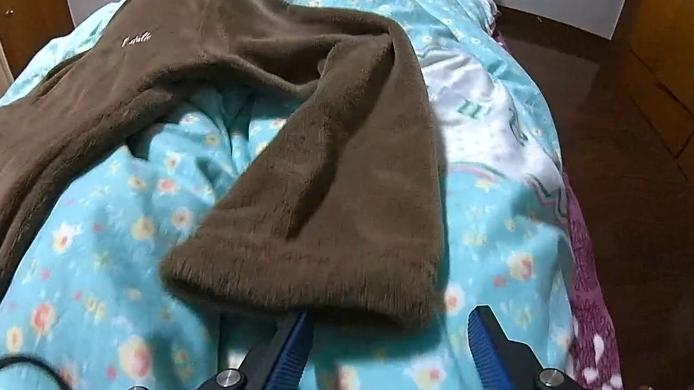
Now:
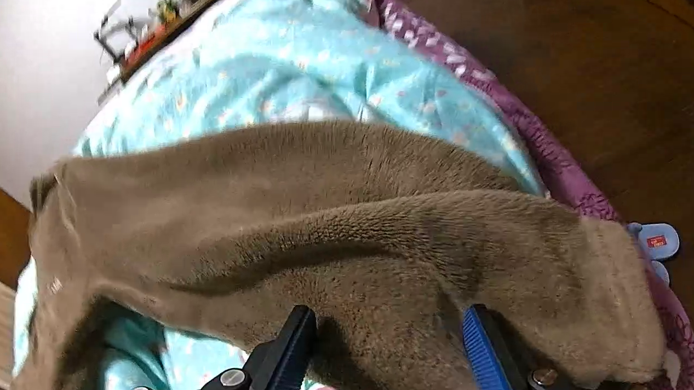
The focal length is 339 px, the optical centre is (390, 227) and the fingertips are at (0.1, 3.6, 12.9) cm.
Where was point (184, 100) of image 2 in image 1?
out of view
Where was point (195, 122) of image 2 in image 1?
[380, 14]
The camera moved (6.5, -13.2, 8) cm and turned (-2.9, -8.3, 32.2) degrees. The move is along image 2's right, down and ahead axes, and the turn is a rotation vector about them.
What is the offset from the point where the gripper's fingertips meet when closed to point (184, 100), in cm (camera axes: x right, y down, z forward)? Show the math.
Match in image 1: out of view, so can't triangulate
Estimated depth ≈ 24.8 cm
Right of the camera ≈ -18.5 cm
Down from the camera ≈ -11.4 cm
From the fingertips = (right, down, depth) − fingertips = (-18.5, -11.4, 24.8) − (0.1, 3.6, 12.9) = (-18.6, -15.0, 11.9) cm
Between the fingers? no
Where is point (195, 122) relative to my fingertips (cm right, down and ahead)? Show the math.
Match in image 1: (380, 14)
Lens distortion: too large to triangulate
Estimated depth ≈ 23.4 cm
Right of the camera ≈ -15.9 cm
Down from the camera ≈ -8.5 cm
From the fingertips = (right, down, depth) − fingertips = (-15.9, -8.5, 23.4) − (0.1, 3.6, 12.9) = (-16.0, -12.1, 10.5) cm
Between the fingers? no
